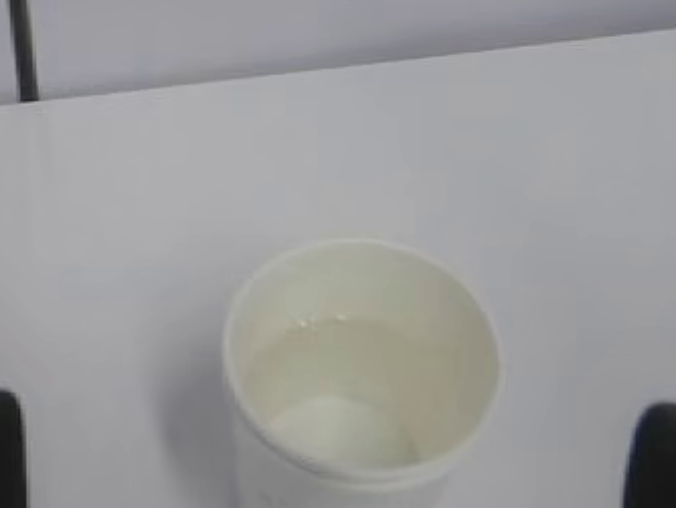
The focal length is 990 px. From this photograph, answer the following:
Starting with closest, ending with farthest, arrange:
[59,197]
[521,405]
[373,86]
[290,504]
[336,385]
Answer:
[290,504] → [336,385] → [521,405] → [59,197] → [373,86]

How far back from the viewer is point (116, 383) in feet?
1.133

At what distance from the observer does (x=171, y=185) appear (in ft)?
1.363

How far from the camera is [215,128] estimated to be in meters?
0.444

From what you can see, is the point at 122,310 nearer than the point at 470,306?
No

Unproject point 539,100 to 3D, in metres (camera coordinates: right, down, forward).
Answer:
(0.099, -0.076, 0.488)

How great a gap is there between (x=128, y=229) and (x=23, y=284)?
47 mm

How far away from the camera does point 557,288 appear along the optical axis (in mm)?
403

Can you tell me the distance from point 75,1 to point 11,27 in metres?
0.029

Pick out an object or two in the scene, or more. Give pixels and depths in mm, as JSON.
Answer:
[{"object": "cup", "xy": [359, 419], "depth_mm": 326}]

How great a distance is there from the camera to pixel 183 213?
1.327 ft

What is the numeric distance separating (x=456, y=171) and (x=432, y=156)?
0.043 ft

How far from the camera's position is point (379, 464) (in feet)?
1.046

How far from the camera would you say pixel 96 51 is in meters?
0.439

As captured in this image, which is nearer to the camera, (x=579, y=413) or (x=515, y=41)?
(x=579, y=413)

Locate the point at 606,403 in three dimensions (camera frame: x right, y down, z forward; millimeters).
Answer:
(96, 54, 367)

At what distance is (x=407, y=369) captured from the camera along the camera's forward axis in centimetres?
30.3

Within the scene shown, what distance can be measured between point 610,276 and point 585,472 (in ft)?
0.315
